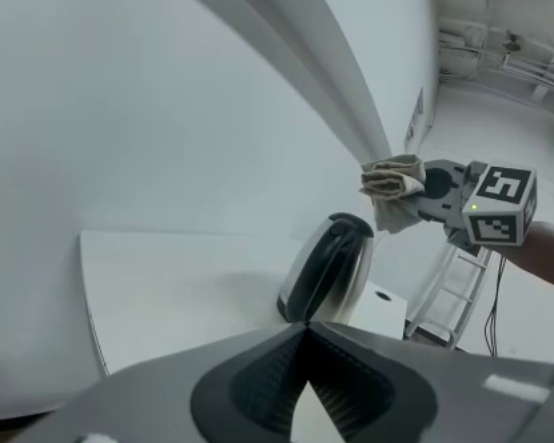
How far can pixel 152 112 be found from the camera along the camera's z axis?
38.0cm

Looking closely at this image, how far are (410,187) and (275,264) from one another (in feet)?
1.43

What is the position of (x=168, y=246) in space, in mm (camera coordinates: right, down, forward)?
(-257, 56, 459)

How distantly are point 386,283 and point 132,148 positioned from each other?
2.41 m

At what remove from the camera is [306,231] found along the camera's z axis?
106.5 cm

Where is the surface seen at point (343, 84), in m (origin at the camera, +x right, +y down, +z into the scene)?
(0.246, -0.549, 0.686)

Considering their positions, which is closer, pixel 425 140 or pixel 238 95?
pixel 238 95

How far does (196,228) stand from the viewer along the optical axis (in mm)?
585

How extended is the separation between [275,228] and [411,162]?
0.66 meters

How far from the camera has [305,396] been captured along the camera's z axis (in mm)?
196

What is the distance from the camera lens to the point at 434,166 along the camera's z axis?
0.24 m

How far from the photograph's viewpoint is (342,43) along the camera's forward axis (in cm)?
46.8

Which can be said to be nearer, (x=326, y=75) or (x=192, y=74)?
(x=192, y=74)

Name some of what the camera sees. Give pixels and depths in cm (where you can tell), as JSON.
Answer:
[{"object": "cloth", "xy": [393, 176], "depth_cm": 23.9}, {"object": "kettle", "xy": [329, 267]}]

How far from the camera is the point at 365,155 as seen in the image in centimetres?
121.2

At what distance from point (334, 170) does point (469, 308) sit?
2107mm

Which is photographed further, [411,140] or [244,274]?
[411,140]

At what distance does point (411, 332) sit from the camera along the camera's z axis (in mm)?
1748
